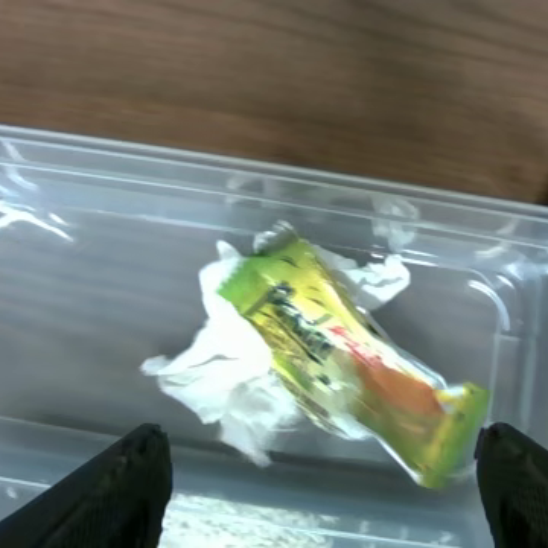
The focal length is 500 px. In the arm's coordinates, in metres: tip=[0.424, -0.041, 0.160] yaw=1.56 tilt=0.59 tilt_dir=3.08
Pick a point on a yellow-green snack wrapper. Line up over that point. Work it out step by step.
Yellow-green snack wrapper: at (358, 385)
Where the gripper would land: (307, 387)
Offset right in the picture ≈ 0.022 m
Offset up in the picture ≈ 0.001 m
Picture right, in the arm's axes = (cos(yaw), sin(yaw)) = (cos(1.56), sin(1.56)) = (0.011, 1.000)
Picture up, in the arm's axes = (-sin(yaw), cos(yaw)) = (-1.000, 0.011)
Move = offset right · picture right + offset up · picture up = 0.022 · (0.011, 1.000) + 0.001 · (-1.000, 0.011) = (-0.001, 0.022) m
New position = tip + move = (0.424, -0.041) + (-0.001, 0.022) = (0.423, -0.019) m
Length of the move = √((-0.001)² + 0.022²) = 0.022 m
Lined up before moving (within 0.02 m)? 0.022 ≥ 0.02, so no
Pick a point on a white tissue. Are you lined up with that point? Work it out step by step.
White tissue: at (219, 378)
Where the gripper would land: (307, 387)
Offset right in the picture ≈ -0.042 m
Offset up in the picture ≈ 0.003 m
Picture right, in the arm's axes = (cos(yaw), sin(yaw)) = (cos(1.56), sin(1.56)) = (0.011, 1.000)
Picture up, in the arm's axes = (-sin(yaw), cos(yaw)) = (-1.000, 0.011)
Move = offset right · picture right + offset up · picture up = -0.042 · (0.011, 1.000) + 0.003 · (-1.000, 0.011) = (-0.003, -0.042) m
New position = tip + move = (0.424, -0.041) + (-0.003, -0.042) = (0.421, -0.083) m
Length of the move = √((-0.003)² + (-0.042)²) = 0.042 m
Lined up (within 0.02 m)? 0.042 ≥ 0.02, so no
